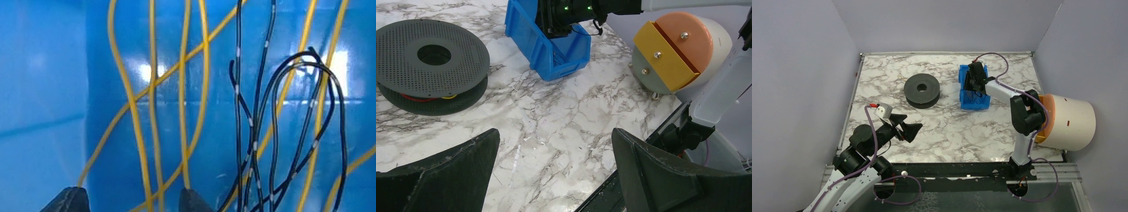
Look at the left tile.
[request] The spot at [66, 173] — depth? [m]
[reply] approx. 0.170 metres
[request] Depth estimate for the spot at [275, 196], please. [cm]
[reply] approx. 18.2 centimetres
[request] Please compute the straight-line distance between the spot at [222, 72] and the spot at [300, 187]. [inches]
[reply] approx. 2.1 inches
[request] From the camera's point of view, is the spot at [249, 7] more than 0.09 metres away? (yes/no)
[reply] yes
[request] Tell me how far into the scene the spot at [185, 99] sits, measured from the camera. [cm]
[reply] approx. 18.5 centimetres
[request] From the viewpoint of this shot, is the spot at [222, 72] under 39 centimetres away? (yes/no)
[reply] yes
